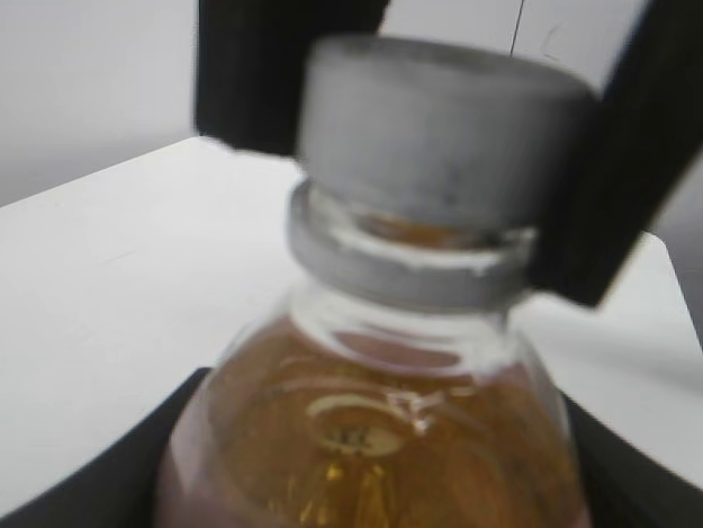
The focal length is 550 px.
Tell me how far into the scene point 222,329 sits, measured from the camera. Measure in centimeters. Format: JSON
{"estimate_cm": 34.8}

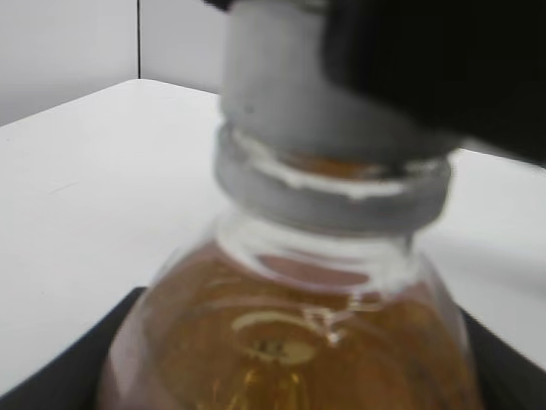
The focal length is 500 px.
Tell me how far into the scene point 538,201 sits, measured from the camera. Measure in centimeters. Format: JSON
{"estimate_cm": 49.4}

